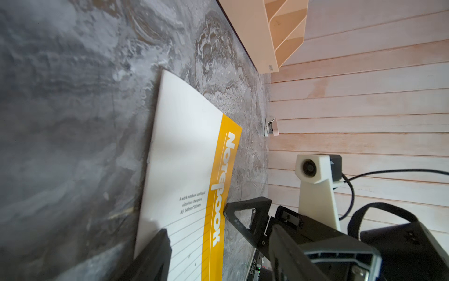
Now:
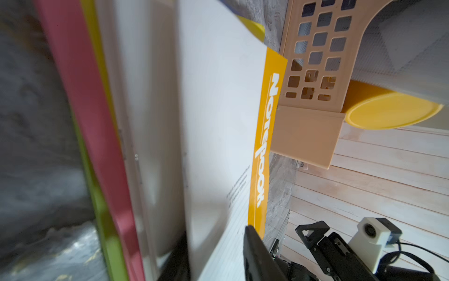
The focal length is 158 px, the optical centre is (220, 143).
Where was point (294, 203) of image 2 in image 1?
[272, 193]
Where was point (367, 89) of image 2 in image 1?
out of view
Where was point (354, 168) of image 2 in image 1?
[329, 129]
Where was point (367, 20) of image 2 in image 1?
out of view
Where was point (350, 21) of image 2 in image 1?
out of view
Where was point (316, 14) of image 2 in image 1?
out of view
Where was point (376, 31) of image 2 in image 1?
out of view
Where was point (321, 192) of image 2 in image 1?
hidden
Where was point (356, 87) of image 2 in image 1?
out of view
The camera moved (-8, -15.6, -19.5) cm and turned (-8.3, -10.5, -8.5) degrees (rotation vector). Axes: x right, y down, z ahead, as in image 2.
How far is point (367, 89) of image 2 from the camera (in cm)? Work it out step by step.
Match in image 1: out of view, so can't triangulate
Depth: about 20.7 cm
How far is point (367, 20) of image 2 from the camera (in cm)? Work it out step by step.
Match in image 1: out of view, so can't triangulate
Depth: about 17.2 cm
